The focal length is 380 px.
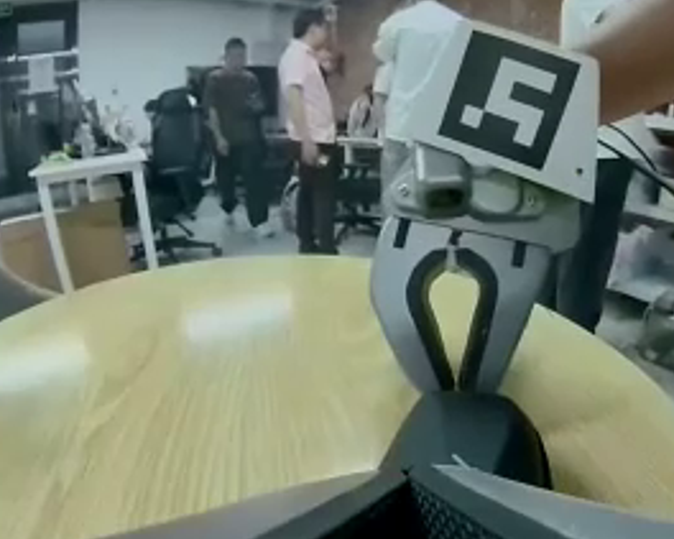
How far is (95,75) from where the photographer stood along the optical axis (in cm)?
473.1

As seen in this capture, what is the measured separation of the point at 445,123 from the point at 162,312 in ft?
1.030

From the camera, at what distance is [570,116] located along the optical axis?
143 millimetres

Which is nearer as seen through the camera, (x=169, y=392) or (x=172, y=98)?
(x=169, y=392)

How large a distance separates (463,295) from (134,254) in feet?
9.943

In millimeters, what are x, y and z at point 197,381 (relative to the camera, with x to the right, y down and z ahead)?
(-99, 78, 268)

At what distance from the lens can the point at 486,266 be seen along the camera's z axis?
0.627 ft

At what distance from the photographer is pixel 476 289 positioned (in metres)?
0.391

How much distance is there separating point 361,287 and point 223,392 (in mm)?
189

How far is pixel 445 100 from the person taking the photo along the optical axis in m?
0.164

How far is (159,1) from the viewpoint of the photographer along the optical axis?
470.3 cm

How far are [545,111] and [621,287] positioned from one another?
224.0 centimetres

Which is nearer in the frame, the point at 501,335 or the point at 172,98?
the point at 501,335

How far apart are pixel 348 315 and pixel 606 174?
120.4 cm

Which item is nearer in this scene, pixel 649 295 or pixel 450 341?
pixel 450 341

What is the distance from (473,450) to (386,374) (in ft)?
0.413

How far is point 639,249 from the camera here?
1762 mm

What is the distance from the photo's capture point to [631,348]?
153.8 cm

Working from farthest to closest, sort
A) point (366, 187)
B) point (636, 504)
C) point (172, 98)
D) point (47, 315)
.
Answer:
1. point (366, 187)
2. point (172, 98)
3. point (47, 315)
4. point (636, 504)

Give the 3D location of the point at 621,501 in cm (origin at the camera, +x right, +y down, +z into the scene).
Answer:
(14.1, 12.2, 14.7)

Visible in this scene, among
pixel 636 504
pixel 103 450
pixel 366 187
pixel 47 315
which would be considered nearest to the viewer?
pixel 636 504

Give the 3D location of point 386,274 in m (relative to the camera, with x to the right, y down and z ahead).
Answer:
(0.026, 0.003, 0.206)

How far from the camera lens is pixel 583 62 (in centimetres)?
13.7
